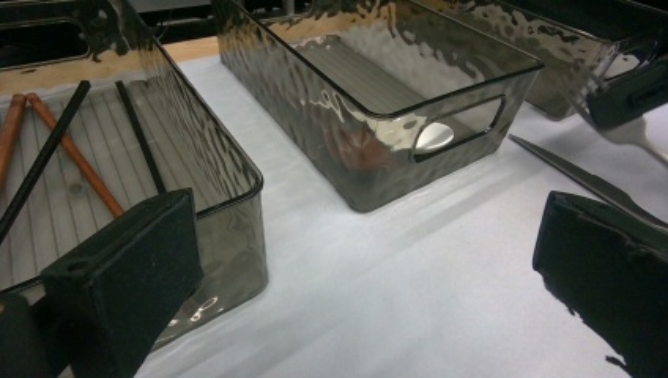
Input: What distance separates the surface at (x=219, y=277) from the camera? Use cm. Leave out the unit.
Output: 15.0
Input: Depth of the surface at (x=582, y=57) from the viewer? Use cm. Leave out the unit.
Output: 29.0
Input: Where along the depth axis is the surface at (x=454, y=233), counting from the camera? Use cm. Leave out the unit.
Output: 22.1
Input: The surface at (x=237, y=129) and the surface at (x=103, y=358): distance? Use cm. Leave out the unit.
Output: 24.1
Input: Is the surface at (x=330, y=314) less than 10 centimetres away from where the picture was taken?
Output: no
